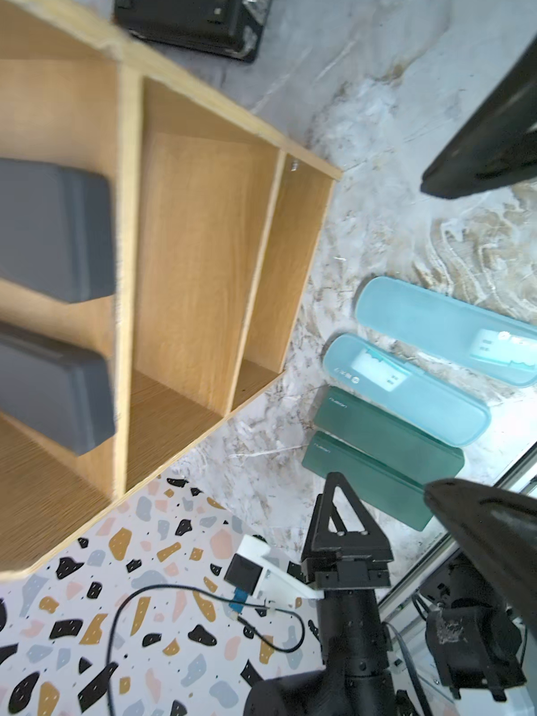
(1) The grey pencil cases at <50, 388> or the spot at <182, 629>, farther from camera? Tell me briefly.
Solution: I'd go with the spot at <182, 629>.
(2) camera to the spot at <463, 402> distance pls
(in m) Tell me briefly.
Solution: I'd say 0.402 meters.
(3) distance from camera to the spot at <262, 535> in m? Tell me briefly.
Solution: About 0.703 meters from the camera.
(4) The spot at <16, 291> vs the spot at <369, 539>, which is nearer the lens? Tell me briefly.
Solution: That's the spot at <16, 291>.
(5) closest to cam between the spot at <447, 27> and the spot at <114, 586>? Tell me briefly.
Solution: Closer: the spot at <447, 27>
